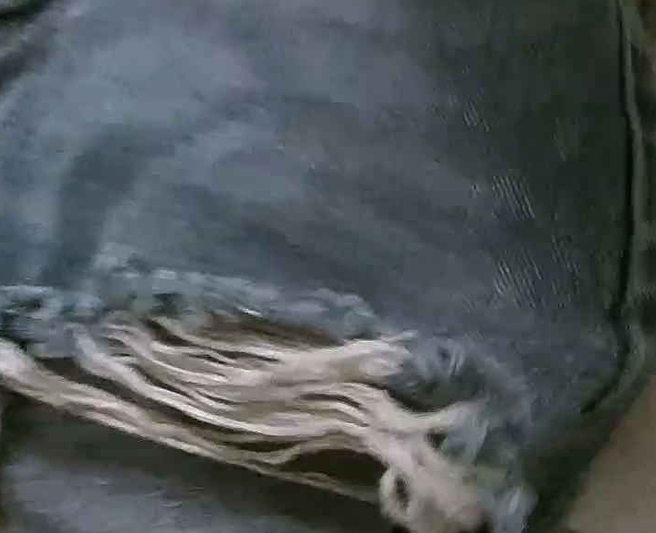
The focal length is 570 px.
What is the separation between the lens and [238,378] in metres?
0.12

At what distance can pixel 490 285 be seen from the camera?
12.1 centimetres

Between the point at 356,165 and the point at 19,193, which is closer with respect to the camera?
the point at 356,165

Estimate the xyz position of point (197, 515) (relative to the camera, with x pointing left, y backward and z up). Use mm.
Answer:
(35, -132, -61)

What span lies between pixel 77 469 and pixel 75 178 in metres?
0.08

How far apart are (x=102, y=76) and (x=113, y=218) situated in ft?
0.18

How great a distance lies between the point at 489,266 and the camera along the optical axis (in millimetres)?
122

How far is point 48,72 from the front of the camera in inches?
6.98

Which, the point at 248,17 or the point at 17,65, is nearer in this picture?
the point at 248,17

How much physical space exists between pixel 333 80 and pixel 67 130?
0.286 feet

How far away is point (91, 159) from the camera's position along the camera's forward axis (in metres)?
0.16

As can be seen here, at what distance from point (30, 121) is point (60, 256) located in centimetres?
5.9

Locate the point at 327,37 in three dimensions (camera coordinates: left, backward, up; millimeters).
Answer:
(2, -145, 62)

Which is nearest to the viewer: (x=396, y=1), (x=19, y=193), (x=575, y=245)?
(x=575, y=245)

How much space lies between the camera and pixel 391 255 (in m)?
0.13

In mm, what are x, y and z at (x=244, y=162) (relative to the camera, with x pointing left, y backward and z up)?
(22, -143, 27)

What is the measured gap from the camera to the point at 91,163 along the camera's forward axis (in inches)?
6.21

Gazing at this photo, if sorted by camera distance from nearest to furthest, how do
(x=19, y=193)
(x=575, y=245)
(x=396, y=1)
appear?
(x=575, y=245)
(x=396, y=1)
(x=19, y=193)

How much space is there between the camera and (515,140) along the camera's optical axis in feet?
0.42

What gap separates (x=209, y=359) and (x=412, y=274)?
50 millimetres

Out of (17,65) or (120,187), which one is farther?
(17,65)

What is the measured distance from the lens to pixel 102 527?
136 millimetres
